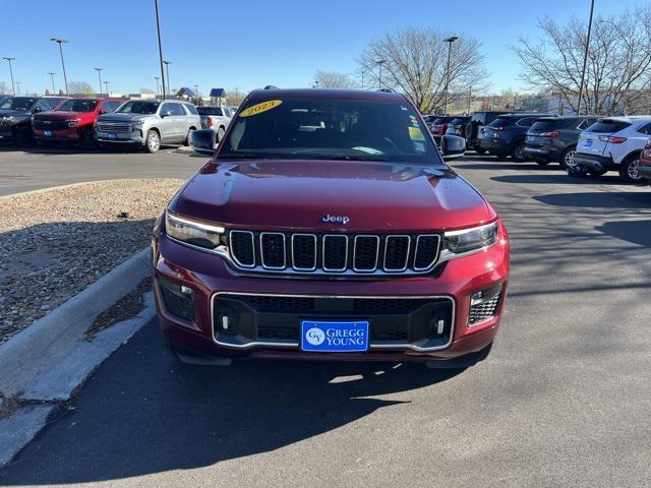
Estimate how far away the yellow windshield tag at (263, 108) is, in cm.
441.0
